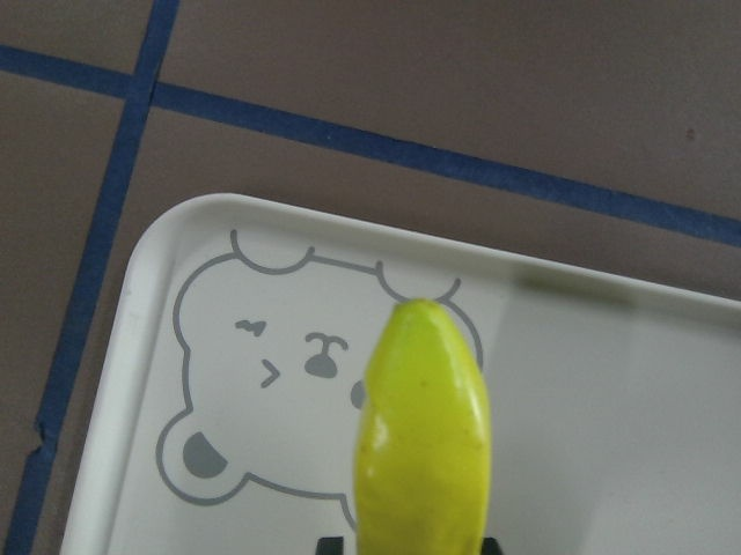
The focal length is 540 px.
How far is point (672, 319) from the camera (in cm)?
19.3
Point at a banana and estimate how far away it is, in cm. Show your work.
Pixel: (423, 450)
Opposite edges: (360, 427), (489, 427)
Span in pixels = 489 - 360 = 129 px
True span ≈ 3.5 cm
Distance from the camera = focal length * true span / span in pixels = 540 * 3.5 / 129 = 14.7 cm
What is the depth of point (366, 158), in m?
0.201
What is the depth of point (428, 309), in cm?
15.8
